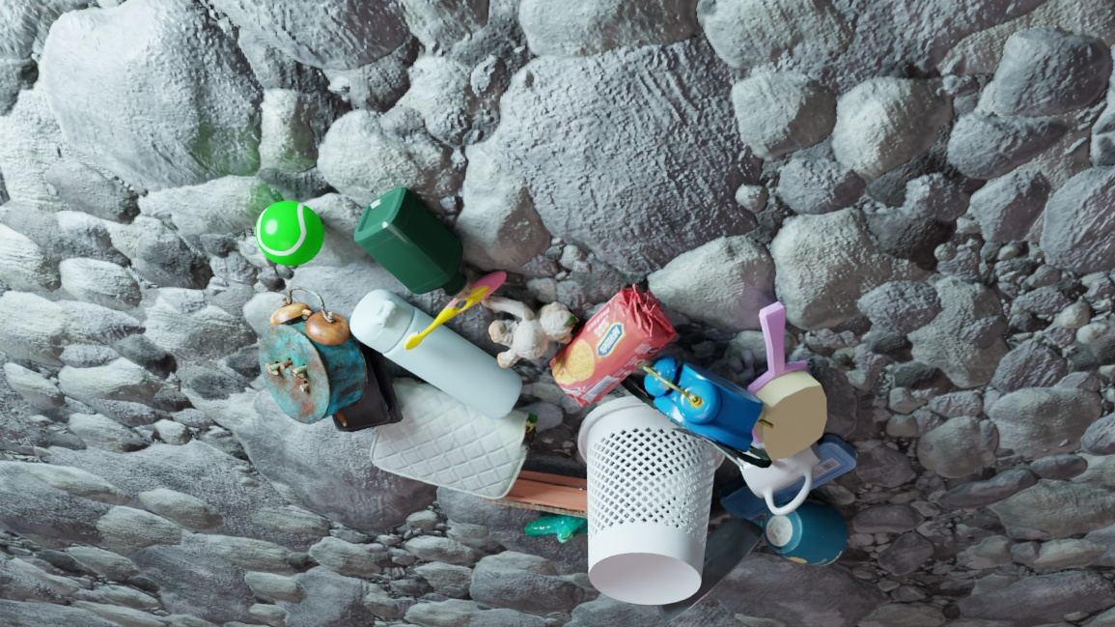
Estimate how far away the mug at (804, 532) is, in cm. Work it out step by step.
Edges: (763, 533), (847, 533)
True size across the view ≈ 11.6 cm
Apparent size = 847 - 763 = 84 px
Focal length ≈ 890 px
Distance from the camera = focal length · true size / apparent size = 890 · 11.6 / 84 = 122.9 cm
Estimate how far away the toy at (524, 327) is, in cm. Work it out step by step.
Edges: (488, 327), (573, 327)
True size across the view ≈ 9.4 cm
Apparent size = 573 - 488 = 85 px
Distance from the camera = focal length · true size / apparent size = 890 · 9.4 / 85 = 98.4 cm
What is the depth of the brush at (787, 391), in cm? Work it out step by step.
Edges: (773, 303), (795, 454)
True size across the view ≈ 17.4 cm
Apparent size = √((795 - 773)² + (454 - 303)²) = 153 px
Distance from the camera = focal length · true size / apparent size = 890 · 17.4 / 153 = 101.2 cm
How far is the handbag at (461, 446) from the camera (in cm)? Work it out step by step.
Edges: (375, 429), (520, 471)
True size across the view ≈ 19.3 cm
Apparent size = √((520 - 375)² + (471 - 429)²) = 151 px
Distance from the camera = focal length · true size / apparent size = 890 · 19.3 / 151 = 113.8 cm
